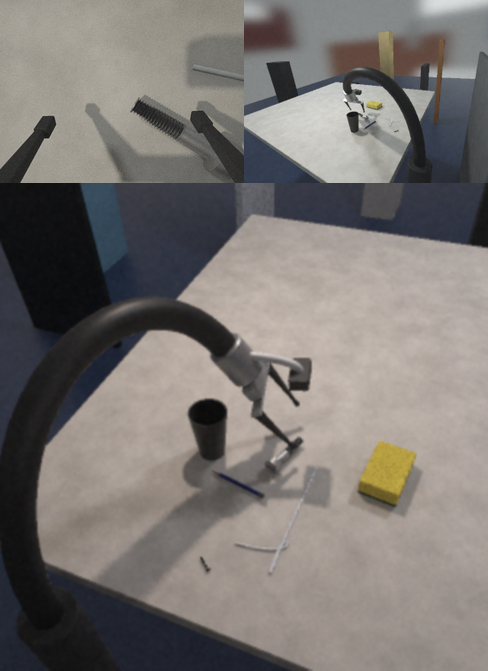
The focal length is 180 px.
Looking at this photo, is the bolt seen at (184,137) farther from the camera than the spot at (85,144)?
Answer:
no
Is the spot at (188,131) more remote from the camera than the spot at (113,13)?
Answer:
no
What depth would a depth sensor at the camera report for the spot at (236,32)?
Answer:
0.165 meters
